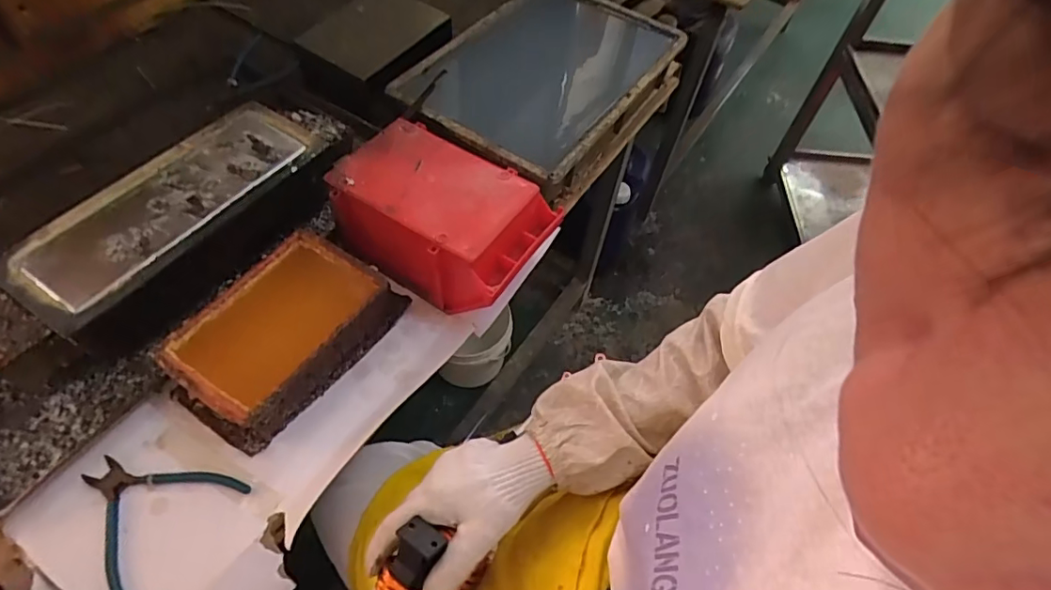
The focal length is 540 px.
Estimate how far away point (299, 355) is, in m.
0.55
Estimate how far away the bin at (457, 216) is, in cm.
64.1
